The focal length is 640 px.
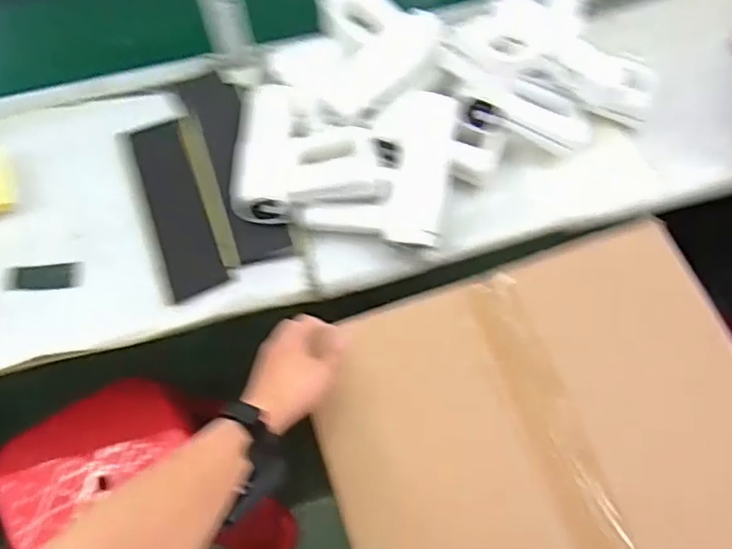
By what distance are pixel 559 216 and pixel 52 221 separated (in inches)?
29.82

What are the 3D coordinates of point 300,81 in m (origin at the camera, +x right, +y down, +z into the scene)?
(-0.097, -0.287, 0.949)

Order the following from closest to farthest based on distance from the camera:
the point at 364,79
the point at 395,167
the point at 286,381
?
the point at 286,381
the point at 395,167
the point at 364,79

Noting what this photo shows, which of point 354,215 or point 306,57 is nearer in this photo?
point 354,215

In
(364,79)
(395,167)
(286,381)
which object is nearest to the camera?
(286,381)

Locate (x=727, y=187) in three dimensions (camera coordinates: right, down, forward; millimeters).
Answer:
(516, -124, 888)

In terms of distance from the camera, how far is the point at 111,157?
966 mm

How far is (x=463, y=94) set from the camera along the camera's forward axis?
89.4 cm

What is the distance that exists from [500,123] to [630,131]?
0.741 ft

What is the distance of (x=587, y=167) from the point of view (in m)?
0.933

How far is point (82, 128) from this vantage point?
0.947m

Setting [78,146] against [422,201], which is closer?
[422,201]

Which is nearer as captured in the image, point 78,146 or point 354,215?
point 354,215

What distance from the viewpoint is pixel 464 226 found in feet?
3.058

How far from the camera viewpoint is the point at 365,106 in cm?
92.1

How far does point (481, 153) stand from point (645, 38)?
1.496 ft

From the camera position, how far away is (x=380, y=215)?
0.862 metres

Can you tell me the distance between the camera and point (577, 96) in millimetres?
934

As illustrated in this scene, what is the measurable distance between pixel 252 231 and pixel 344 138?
17.9 cm

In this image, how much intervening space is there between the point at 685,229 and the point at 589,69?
576 millimetres

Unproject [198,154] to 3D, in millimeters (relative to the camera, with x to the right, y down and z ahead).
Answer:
(-237, -171, 916)

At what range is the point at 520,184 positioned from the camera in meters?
0.988

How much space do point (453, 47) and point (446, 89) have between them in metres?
0.064
